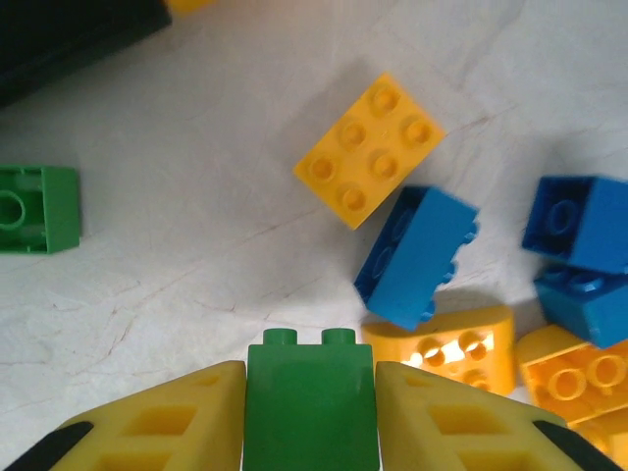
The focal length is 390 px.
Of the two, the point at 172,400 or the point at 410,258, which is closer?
the point at 172,400

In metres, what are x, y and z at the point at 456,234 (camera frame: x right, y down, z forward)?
(0.050, -0.001, 0.129)

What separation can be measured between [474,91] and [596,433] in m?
0.141

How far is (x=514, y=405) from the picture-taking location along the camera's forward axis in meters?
0.067

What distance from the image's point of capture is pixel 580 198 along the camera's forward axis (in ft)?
0.453

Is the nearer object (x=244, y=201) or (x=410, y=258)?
(x=410, y=258)

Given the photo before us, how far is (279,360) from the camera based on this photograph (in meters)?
0.090

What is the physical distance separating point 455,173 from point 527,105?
39 mm

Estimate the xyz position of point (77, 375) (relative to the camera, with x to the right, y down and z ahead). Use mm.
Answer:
(-100, 60, 166)

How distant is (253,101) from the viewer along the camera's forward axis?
0.152 m

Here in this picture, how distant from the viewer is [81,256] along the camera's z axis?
0.159 m

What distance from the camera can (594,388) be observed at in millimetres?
152

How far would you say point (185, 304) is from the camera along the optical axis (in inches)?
6.40

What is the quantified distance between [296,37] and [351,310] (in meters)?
0.112

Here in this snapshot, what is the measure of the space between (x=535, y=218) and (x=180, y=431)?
0.152m

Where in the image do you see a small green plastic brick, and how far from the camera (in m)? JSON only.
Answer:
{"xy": [310, 422], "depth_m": 0.085}

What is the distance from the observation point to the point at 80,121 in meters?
0.151

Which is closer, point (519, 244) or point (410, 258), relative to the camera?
point (410, 258)
